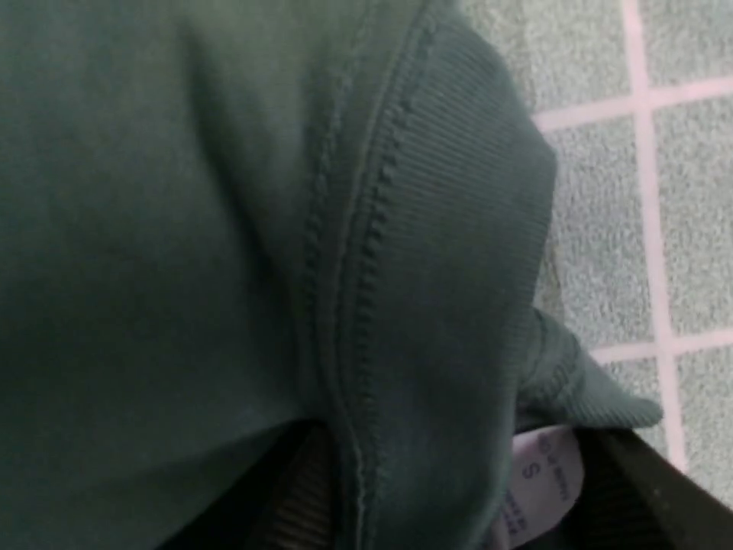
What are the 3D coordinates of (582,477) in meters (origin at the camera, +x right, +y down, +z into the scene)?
(0.035, 0.032, 0.108)

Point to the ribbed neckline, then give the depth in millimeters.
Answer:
(453, 192), 112 millimeters

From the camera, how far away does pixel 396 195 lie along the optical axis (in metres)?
0.11

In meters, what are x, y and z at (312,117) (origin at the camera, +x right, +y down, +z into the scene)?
(-0.009, -0.026, 0.116)

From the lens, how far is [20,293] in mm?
130

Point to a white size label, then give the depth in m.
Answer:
(541, 473), 0.113 m

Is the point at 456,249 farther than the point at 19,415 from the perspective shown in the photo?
No

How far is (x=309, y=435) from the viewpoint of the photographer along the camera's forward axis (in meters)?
0.11

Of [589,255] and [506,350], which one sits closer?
[506,350]

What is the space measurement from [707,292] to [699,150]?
1.13 inches

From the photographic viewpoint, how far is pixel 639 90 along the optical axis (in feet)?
0.42

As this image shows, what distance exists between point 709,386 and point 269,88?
10.6 cm

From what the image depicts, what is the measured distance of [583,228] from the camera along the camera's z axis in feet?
0.44

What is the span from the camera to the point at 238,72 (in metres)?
0.12

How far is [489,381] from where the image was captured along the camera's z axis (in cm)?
11.4

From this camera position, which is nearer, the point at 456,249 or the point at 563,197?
the point at 456,249

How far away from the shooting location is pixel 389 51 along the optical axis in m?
0.11

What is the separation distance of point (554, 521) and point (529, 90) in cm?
7.8
